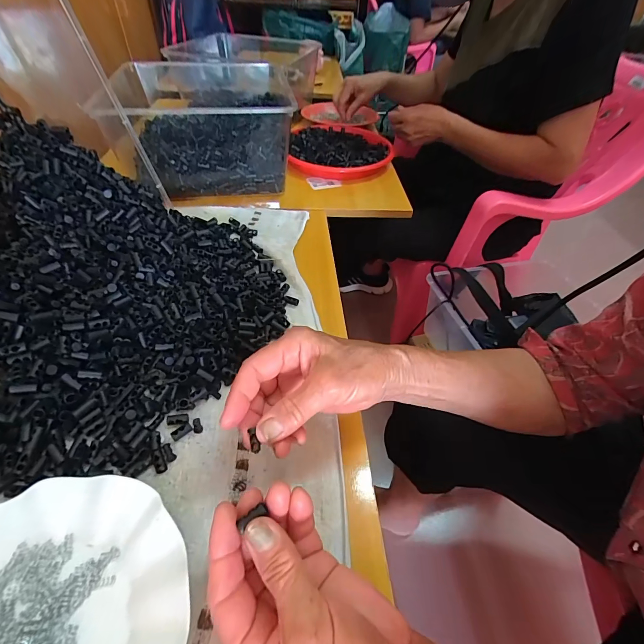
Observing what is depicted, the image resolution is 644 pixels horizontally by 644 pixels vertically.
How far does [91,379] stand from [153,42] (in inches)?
68.45

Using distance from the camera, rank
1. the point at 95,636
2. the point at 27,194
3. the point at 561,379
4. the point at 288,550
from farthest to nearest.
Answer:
the point at 27,194, the point at 561,379, the point at 95,636, the point at 288,550

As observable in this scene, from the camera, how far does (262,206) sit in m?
0.581

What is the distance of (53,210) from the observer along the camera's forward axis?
1.252 feet

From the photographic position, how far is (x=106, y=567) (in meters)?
0.240

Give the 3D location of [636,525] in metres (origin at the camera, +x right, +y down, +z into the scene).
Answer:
(0.260, 0.168, 0.283)

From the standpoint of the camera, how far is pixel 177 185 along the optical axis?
562 millimetres

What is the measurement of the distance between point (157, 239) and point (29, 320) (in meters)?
0.156

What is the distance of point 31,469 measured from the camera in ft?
0.882

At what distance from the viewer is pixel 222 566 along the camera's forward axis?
19.1 centimetres

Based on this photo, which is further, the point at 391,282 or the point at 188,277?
the point at 391,282

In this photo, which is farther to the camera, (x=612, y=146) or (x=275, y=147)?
(x=612, y=146)

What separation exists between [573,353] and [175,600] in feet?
1.252

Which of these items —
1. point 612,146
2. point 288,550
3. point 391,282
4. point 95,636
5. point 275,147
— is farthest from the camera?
point 391,282

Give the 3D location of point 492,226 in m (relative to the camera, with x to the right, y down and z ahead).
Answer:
(0.347, -0.193, 0.695)

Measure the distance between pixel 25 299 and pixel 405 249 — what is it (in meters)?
0.648

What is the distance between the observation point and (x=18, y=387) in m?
0.284

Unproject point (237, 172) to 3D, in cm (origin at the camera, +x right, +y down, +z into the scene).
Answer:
(-14.0, -24.9, 57.0)

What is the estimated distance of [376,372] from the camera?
0.257 metres

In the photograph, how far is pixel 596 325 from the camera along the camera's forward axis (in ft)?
0.998

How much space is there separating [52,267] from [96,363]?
0.363 ft

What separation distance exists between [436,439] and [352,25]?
1957 mm

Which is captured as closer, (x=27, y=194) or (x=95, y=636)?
(x=95, y=636)
